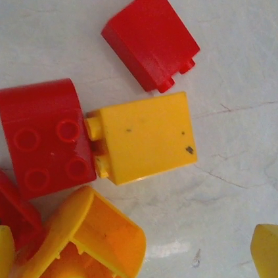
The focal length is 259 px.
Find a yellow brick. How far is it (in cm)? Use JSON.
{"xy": [144, 137], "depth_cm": 10.4}
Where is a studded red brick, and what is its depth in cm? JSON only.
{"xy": [45, 137], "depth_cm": 10.1}
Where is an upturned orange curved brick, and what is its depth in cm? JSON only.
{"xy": [85, 252], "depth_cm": 9.5}
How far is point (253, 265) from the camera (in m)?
0.168
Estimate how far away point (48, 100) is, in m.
0.103
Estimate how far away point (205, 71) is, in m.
0.148
